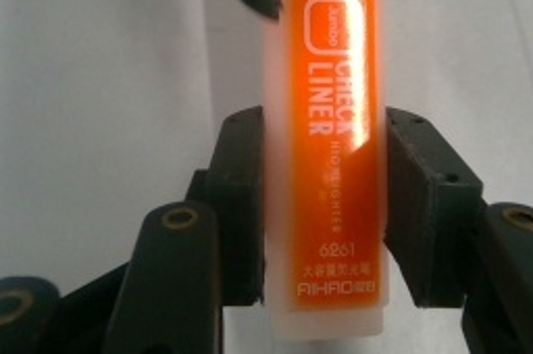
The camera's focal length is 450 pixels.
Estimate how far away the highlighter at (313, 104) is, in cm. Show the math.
Physical size ≈ 2.2 cm
Edge pixels: (265, 105), (384, 104)
Size in pixels = √((384 - 265)² + (105 - 104)²) = 119 px
Distance from the camera = focal length · physical size / size in pixels = 450 · 2.2 / 119 = 8.3 cm
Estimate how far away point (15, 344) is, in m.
0.049
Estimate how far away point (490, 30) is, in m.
0.152
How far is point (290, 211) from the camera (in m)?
0.080
